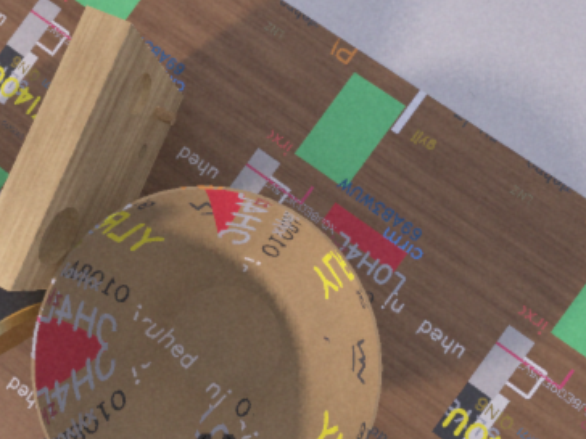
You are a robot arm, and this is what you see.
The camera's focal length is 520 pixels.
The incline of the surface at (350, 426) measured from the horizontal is 66 deg.
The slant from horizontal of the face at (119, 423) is 55 deg.
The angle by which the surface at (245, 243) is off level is 52 deg.
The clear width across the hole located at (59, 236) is 2.9 centimetres.
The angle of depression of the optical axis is 84 deg.
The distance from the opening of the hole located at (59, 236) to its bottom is 0.7 centimetres.
